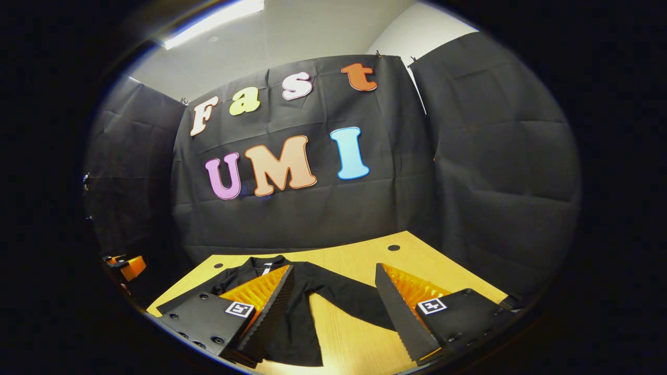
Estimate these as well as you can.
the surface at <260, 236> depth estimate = 95.1 cm
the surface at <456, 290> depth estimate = 34.2 cm
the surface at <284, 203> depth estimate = 93.5 cm
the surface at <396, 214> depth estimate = 95.2 cm
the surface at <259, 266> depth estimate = 66.7 cm
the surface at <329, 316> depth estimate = 35.5 cm
